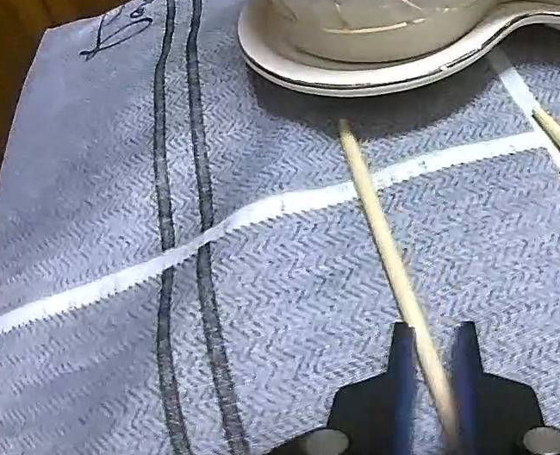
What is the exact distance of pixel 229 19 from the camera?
0.744ft

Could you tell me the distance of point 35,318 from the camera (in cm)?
16.4

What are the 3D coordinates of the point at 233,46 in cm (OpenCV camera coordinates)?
(-2.2, -7.4, 21.2)

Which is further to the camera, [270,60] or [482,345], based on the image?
[270,60]

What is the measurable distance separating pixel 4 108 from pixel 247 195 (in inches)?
16.07

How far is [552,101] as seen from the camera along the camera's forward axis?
0.160 m

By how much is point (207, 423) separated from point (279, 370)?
0.024m

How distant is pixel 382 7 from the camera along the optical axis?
139mm

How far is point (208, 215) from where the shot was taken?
0.550 ft

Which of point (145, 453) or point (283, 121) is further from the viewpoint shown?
point (283, 121)

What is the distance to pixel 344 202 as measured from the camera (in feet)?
0.515

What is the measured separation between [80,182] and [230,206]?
0.068 meters

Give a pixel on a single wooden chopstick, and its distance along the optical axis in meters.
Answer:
(381, 227), 0.149 meters

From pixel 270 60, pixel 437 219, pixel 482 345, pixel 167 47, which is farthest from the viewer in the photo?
pixel 167 47

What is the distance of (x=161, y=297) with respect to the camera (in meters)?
0.155

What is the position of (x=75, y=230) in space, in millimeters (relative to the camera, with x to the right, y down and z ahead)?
(-74, 1, 181)

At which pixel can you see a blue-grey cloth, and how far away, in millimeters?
(109, 270), 167 millimeters

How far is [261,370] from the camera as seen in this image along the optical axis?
0.441 ft

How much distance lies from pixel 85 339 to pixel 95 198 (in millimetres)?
54
